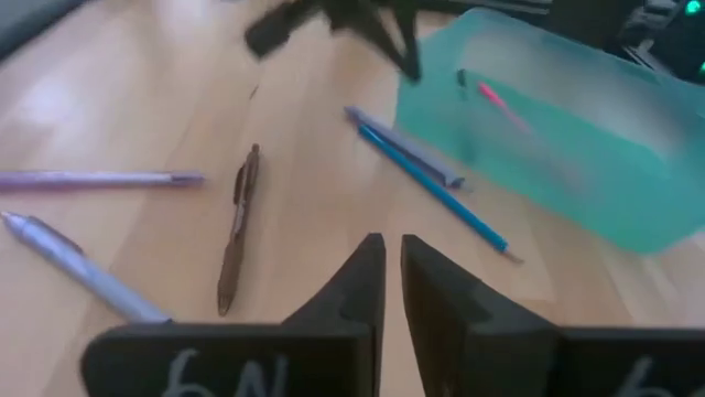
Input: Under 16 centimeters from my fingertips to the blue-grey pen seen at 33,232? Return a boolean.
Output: False
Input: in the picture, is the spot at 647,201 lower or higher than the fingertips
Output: Higher.
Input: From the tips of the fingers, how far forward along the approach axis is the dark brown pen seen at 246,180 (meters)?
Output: About 0.160 meters.
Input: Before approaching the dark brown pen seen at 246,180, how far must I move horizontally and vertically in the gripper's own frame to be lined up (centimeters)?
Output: Left 9.0 centimeters, down 2.6 centimeters.
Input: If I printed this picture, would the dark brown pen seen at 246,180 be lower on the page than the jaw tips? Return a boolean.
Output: False.
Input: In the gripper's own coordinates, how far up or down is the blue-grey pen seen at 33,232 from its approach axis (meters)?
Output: Down 0.037 meters.
